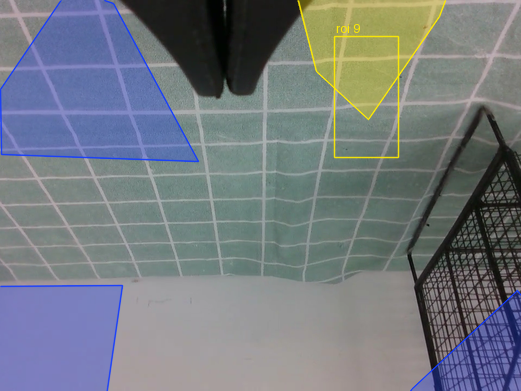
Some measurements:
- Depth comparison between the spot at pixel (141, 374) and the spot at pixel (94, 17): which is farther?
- The spot at pixel (141, 374)
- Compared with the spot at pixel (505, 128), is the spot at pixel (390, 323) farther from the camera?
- Yes
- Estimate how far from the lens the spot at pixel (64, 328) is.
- About 56.4 cm
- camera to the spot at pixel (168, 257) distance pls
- About 55.0 cm
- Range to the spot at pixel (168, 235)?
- About 50.6 cm
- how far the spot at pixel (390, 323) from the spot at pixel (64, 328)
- About 37.0 cm
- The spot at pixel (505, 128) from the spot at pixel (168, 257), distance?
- About 35.8 cm
